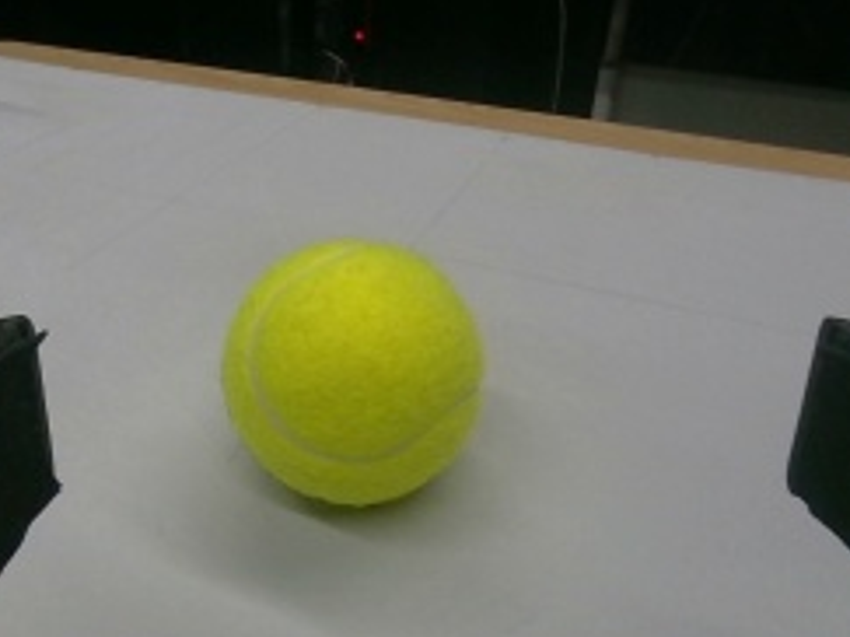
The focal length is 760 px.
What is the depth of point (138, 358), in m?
0.26
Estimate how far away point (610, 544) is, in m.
0.19
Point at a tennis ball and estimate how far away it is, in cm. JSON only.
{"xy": [355, 362], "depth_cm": 16.3}
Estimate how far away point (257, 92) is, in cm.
50.0
